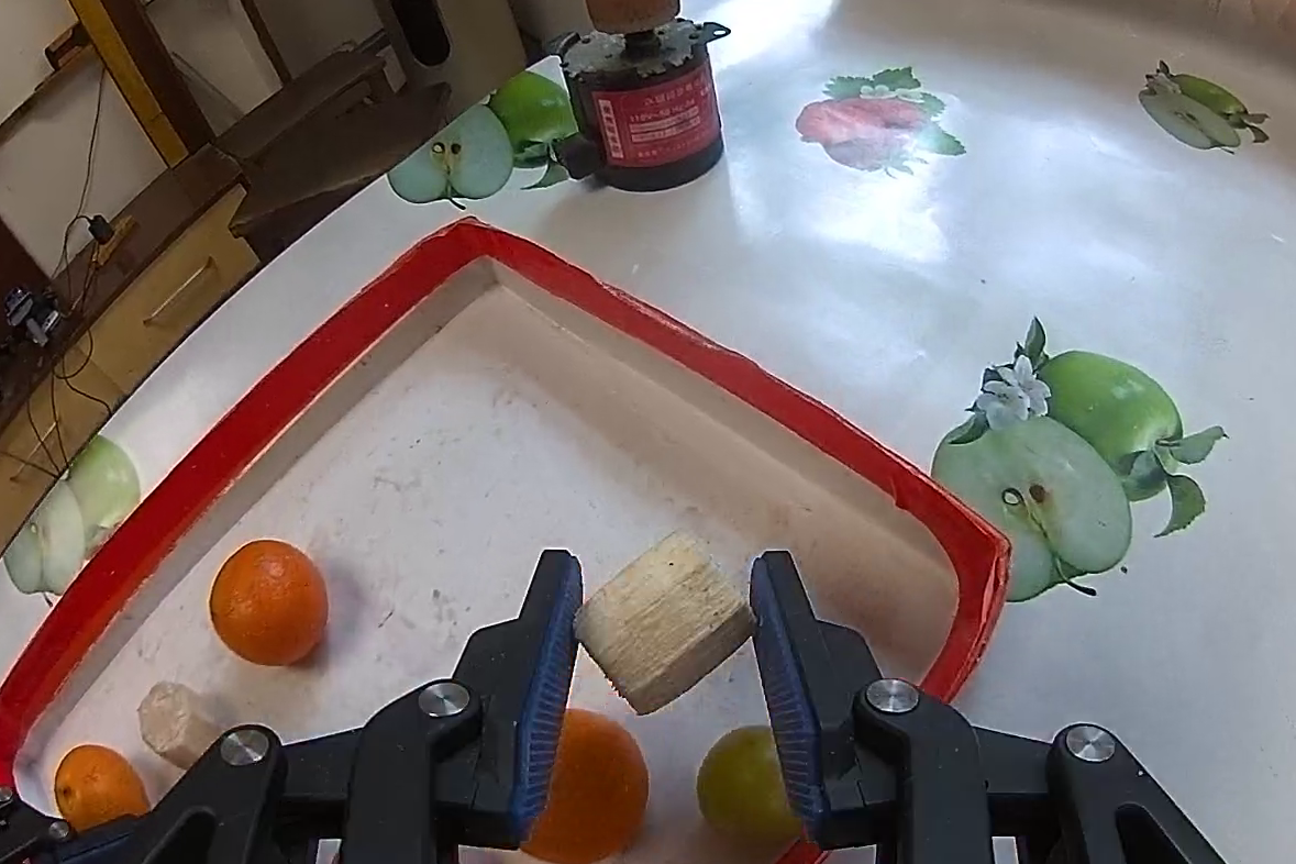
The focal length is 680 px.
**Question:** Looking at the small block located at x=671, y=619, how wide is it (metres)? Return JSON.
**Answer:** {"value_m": 0.026}

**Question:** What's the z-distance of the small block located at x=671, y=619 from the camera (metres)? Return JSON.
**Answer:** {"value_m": 0.107}

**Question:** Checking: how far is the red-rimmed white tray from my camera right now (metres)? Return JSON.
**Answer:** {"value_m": 0.208}

